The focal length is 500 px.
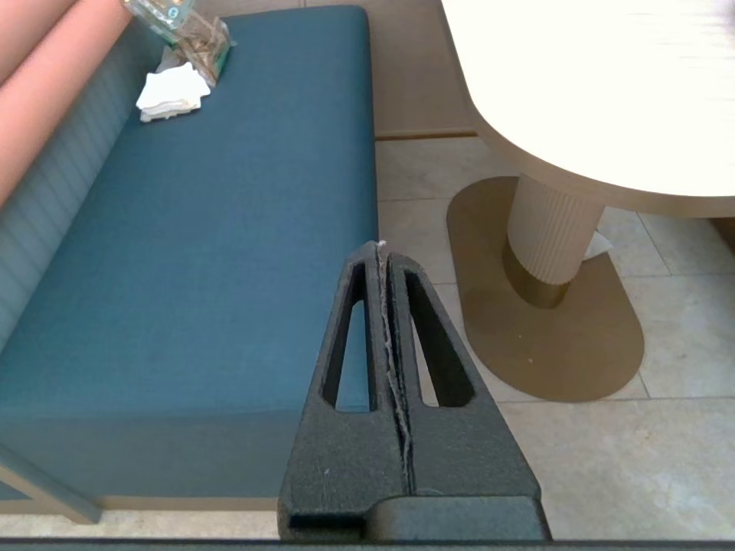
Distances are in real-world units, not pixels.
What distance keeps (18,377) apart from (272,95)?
0.711 m

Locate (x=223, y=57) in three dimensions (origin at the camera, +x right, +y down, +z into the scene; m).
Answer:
(-0.338, -0.512, 1.151)

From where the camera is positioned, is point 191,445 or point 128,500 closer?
point 191,445

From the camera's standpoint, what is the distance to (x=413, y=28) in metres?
1.438

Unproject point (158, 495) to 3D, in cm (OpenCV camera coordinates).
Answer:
(-36.1, 38.1, 83.3)

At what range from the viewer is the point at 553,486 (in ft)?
3.190

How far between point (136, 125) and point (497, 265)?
3.001 ft

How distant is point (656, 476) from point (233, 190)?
3.128ft

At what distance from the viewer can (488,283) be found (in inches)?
50.60

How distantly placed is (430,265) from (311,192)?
582mm

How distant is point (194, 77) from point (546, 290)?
0.929 meters

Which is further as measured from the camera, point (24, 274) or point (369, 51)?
point (369, 51)

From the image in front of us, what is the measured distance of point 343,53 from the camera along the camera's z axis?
1137mm

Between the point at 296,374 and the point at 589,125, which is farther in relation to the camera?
the point at 296,374

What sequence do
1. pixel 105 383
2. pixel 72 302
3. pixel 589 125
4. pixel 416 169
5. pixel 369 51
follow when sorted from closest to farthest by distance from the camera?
pixel 589 125 < pixel 105 383 < pixel 72 302 < pixel 369 51 < pixel 416 169

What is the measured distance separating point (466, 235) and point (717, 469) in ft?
2.448

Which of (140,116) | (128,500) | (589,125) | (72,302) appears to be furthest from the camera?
(140,116)

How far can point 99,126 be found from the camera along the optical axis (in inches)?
35.68

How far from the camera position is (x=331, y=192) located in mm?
818

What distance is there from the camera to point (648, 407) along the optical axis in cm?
107.9

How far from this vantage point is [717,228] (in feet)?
4.630

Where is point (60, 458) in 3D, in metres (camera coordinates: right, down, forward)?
(-0.438, 0.262, 0.677)

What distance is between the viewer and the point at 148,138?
3.132 feet
